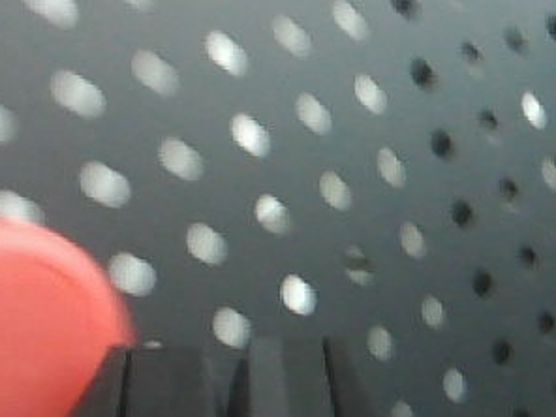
[request] What's the z-distance of the surface at [386, 342] from the camera in centimeters?
[reply] 19.0
[request] Guess how far the surface at [374, 312] is from the lens. Measure in centimeters.
[reply] 18.9
[request] Compared with the surface at [53, 335], is the surface at [201, 57] closer to the camera?
[reply] no
